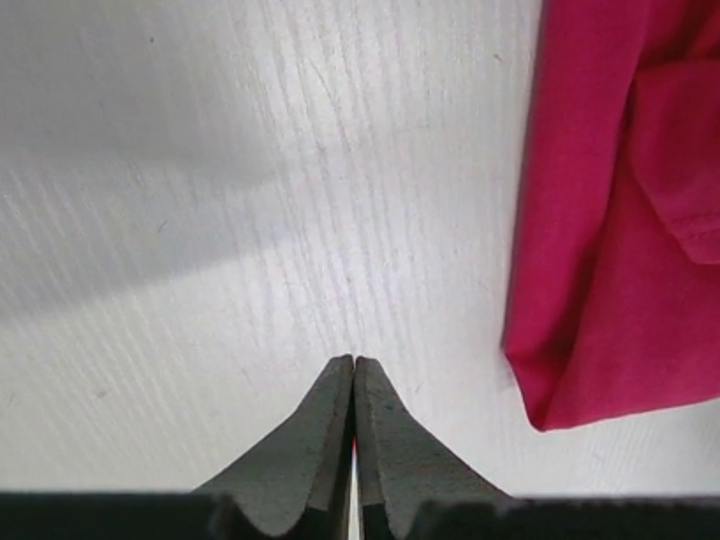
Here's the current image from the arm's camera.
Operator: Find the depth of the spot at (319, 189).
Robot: The depth is 17.5 cm.
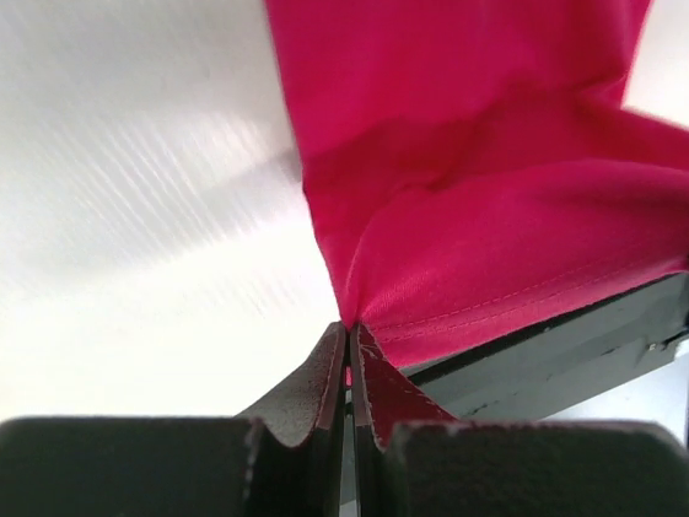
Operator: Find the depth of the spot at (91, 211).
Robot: The depth is 19.3 cm.
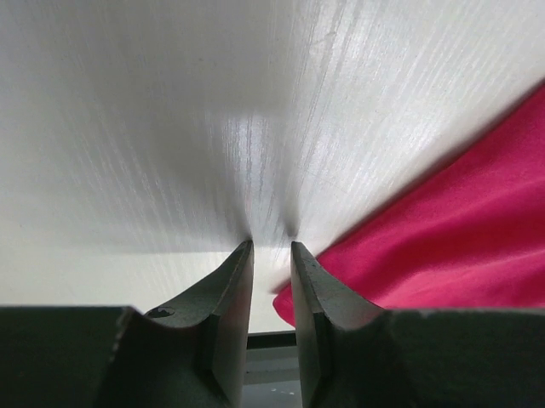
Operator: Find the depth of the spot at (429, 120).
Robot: The depth is 9.6 cm.
